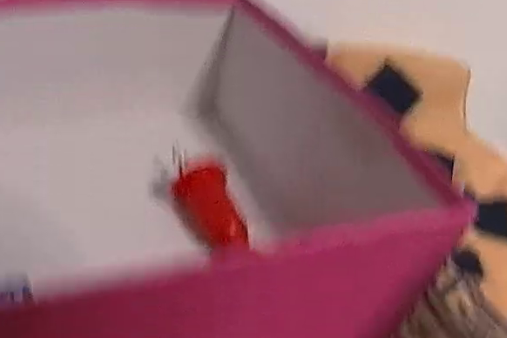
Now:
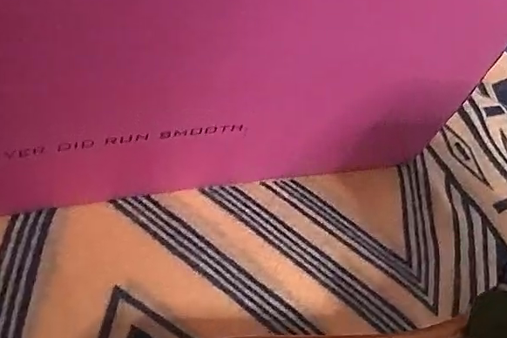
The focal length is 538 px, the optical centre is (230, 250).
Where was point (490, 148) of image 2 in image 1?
[448, 322]
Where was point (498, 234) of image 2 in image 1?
out of view
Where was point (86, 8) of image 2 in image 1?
out of view
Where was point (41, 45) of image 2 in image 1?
out of view
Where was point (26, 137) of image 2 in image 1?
out of view
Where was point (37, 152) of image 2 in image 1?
out of view
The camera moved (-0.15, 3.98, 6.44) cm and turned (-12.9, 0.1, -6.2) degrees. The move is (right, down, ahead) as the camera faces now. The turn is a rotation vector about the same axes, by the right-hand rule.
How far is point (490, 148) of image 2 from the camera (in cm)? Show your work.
Match in image 1: (448, 322)
Lens distortion: too large to triangulate
Depth ≈ 24.7 cm
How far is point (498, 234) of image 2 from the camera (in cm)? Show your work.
Match in image 1: out of view, so can't triangulate
Depth ≈ 21.5 cm
